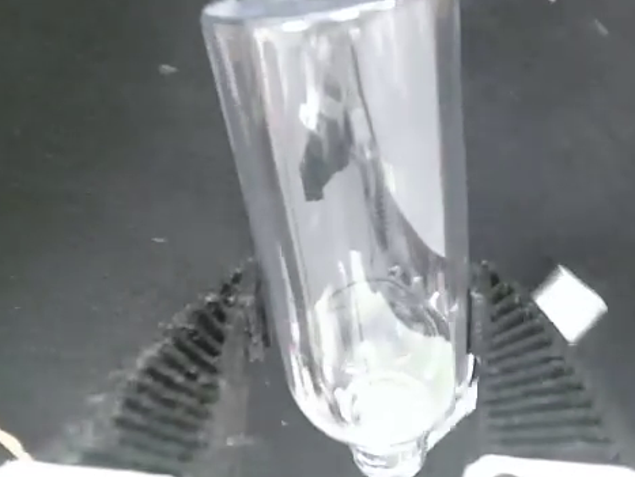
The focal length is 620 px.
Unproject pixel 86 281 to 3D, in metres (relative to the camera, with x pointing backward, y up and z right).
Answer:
(-0.208, -0.014, -0.076)

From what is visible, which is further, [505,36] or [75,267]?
[75,267]

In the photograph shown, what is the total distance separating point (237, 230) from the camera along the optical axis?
19.8 centimetres

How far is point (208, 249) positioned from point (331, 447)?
0.297ft

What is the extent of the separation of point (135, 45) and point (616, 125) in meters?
0.143

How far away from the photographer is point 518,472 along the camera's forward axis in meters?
0.077

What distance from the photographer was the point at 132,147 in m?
0.188

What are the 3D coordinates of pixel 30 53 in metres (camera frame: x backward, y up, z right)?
(-0.177, 0.053, -0.082)

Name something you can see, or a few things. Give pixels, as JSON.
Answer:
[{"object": "clear bottle", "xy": [347, 199]}]

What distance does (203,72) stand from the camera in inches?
7.02

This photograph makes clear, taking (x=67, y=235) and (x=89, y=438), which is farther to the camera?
(x=67, y=235)

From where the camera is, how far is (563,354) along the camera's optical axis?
10.1cm

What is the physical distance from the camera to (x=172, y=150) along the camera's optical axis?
0.616 feet

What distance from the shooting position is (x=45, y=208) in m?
0.198

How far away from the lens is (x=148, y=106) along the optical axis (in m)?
0.183

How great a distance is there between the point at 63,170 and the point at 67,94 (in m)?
0.024

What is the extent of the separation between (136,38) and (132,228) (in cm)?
6.0

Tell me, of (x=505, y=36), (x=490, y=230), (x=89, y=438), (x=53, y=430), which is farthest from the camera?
(x=53, y=430)
